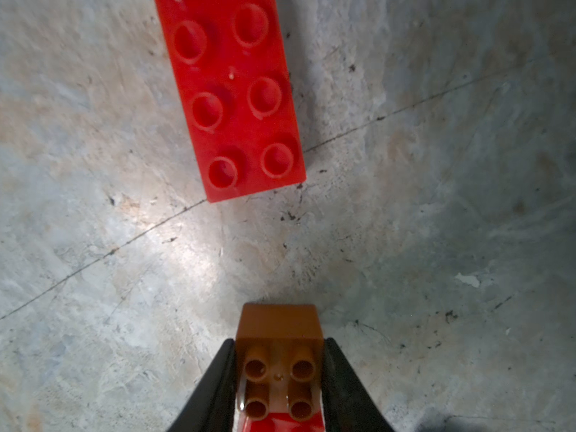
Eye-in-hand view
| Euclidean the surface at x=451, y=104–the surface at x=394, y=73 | 2.4 cm |
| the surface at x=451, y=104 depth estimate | 9.1 cm |
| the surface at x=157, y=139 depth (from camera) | 8.5 cm |
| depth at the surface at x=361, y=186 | 9.5 cm |
